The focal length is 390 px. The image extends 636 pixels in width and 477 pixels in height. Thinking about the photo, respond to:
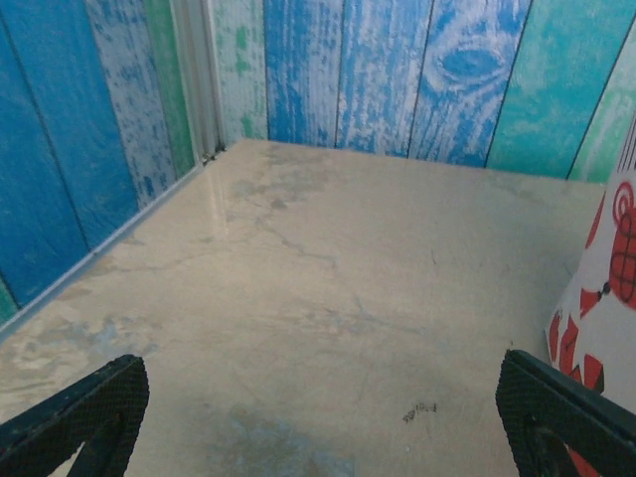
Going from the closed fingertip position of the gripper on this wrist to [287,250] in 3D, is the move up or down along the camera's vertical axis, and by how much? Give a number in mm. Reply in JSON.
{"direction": "up", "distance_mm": 23}

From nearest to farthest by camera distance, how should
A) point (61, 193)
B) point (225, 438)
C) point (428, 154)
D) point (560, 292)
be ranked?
point (225, 438), point (560, 292), point (61, 193), point (428, 154)

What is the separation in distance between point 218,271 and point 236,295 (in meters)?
0.032

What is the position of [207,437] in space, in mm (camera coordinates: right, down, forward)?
(-58, 101, 197)

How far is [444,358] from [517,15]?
1.182 ft

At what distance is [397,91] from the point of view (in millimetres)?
461

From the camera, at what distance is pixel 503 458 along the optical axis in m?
0.191

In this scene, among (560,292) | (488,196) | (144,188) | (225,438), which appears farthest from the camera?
(144,188)

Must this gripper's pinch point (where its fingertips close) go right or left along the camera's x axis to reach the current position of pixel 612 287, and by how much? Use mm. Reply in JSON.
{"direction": "right", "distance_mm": 111}

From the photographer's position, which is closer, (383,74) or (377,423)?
(377,423)

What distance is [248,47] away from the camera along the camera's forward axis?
476mm

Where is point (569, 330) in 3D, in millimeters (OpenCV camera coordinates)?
(125, 46, 192)

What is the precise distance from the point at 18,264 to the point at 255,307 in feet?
0.666

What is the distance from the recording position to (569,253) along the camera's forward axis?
0.329 meters

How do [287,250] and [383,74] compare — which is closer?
[287,250]

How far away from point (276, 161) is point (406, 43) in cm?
19.8

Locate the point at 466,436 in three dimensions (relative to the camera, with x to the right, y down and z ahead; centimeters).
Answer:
(7.6, 10.3, 20.0)

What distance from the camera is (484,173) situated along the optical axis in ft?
1.477

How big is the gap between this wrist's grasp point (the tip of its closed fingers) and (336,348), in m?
0.154

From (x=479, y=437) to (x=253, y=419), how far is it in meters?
0.118

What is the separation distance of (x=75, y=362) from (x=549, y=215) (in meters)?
0.413

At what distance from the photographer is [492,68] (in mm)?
422

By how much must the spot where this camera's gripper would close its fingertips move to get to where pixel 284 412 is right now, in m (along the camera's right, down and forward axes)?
(-0.020, 0.061, 0.113)

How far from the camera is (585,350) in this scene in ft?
0.539

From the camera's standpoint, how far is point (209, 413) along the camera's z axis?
0.207 metres

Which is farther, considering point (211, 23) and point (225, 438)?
point (211, 23)

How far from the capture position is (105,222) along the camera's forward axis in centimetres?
39.3
